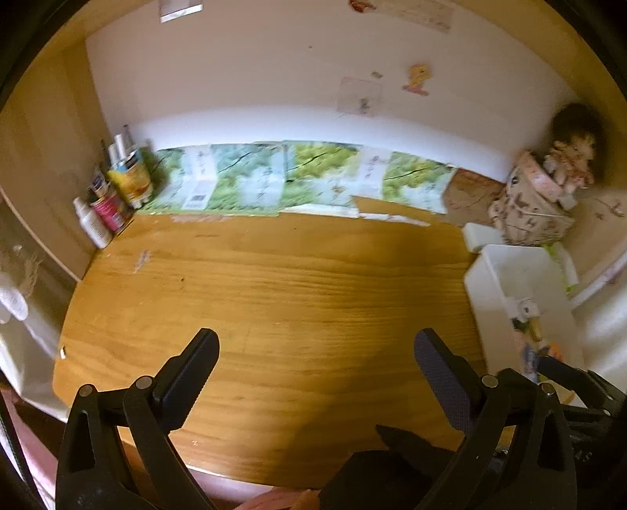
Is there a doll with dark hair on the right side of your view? Yes, there is.
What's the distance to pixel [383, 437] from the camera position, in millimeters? About 241 mm from the camera.
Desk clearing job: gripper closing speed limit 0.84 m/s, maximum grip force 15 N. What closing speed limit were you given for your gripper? 0.84 m/s
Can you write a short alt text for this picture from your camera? Two black gripper fingers are held over a wooden desk with small items along its back and sides.
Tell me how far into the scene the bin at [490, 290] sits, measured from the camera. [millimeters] It's about 304 mm away.
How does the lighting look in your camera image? The scene is fairly bright, with a pale glow on the back panel and soft shadows on the lower right of the wooden surface.
